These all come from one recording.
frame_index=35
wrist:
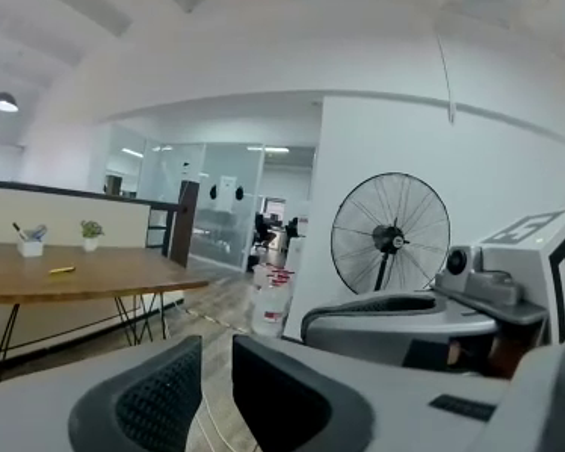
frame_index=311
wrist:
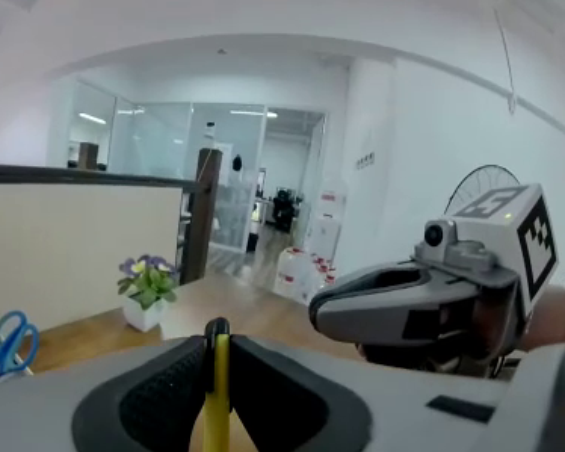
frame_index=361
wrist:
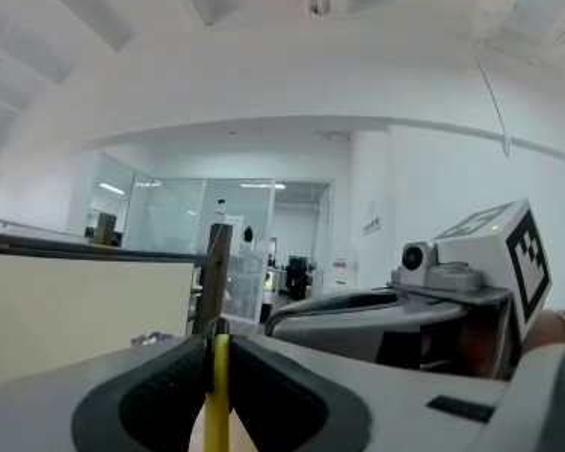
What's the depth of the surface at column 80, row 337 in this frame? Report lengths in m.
0.41 metres
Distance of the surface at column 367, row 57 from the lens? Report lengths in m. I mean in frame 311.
1.49 metres
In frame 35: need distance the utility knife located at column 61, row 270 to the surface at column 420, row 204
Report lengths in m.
1.85 metres
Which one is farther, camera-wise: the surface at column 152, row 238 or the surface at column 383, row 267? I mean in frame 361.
the surface at column 152, row 238
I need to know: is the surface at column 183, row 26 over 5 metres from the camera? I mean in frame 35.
no
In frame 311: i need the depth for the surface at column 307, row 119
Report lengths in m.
3.61 metres
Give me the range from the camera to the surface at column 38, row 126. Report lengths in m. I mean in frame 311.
1.65 metres
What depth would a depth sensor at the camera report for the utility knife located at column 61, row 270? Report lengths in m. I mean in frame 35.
0.53 metres
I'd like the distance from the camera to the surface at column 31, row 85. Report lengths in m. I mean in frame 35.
2.42 metres
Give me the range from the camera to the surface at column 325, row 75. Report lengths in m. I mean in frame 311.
3.13 metres
